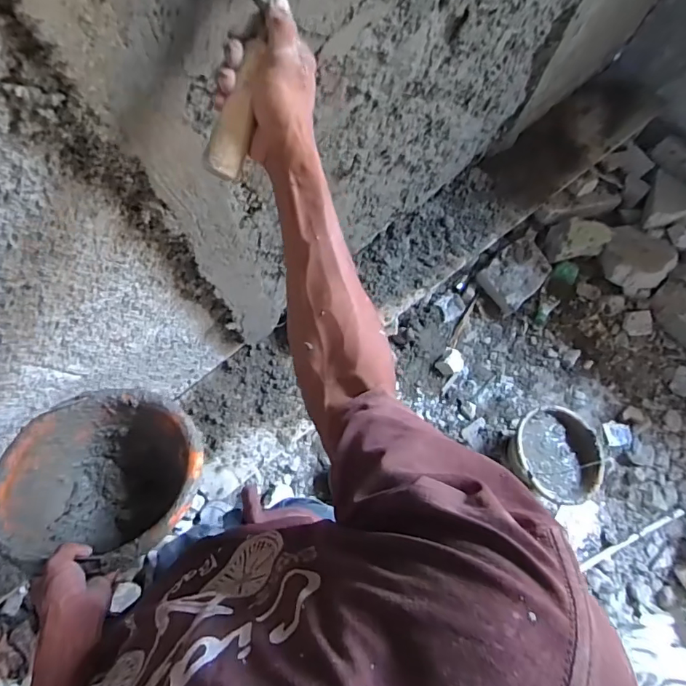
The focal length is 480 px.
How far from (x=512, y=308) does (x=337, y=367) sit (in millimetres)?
1259

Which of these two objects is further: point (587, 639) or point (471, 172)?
point (471, 172)

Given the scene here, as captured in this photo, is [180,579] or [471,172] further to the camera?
[471,172]

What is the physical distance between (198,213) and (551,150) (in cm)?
126.5

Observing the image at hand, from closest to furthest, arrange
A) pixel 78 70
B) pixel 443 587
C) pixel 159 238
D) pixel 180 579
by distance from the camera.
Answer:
1. pixel 443 587
2. pixel 78 70
3. pixel 180 579
4. pixel 159 238

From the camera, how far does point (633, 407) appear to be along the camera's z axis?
1546 millimetres

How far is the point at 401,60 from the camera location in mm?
691

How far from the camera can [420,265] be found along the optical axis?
1.417 m

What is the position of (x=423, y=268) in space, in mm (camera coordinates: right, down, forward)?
(235, -220, 1413)

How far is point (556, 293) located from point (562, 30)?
31.38 inches

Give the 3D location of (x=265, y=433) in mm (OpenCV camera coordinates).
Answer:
(-231, 270, 1440)

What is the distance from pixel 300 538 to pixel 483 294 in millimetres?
1332

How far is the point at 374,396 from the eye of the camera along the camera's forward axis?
403 mm

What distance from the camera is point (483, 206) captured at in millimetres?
1495

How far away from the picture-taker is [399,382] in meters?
1.558

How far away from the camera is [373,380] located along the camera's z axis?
41.5 centimetres

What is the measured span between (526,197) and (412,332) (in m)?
0.551

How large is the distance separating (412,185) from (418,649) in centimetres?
117.7

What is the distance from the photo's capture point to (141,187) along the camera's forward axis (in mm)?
559

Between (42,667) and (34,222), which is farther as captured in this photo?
(34,222)

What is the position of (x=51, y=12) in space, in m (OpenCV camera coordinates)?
(-0.207, -0.234, 0.342)

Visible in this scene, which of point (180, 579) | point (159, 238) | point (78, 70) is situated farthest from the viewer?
point (159, 238)

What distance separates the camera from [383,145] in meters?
0.910
